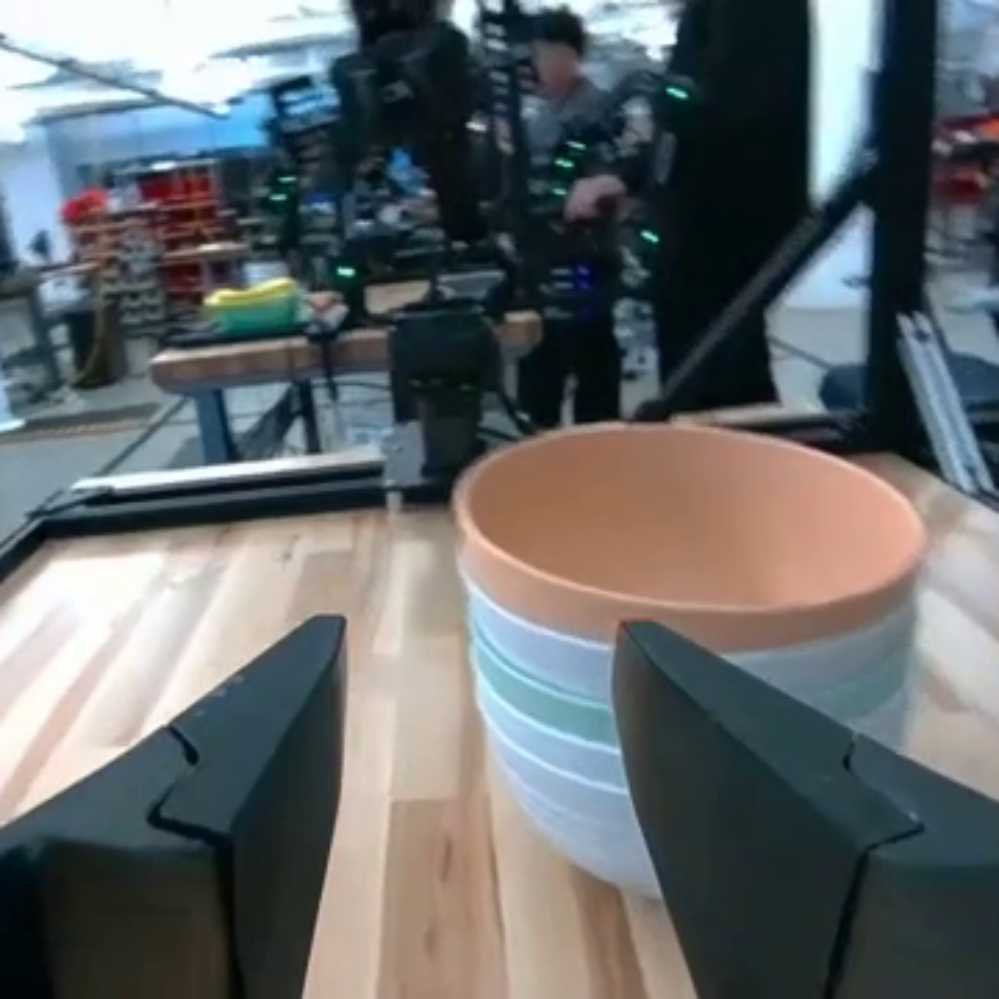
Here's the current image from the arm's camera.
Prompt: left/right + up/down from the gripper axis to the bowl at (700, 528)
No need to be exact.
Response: Shift 4 in to the right and 3 in down.

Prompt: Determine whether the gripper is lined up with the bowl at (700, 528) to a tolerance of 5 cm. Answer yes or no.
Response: No.

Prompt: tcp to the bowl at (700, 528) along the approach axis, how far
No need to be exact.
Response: It's 9 in.

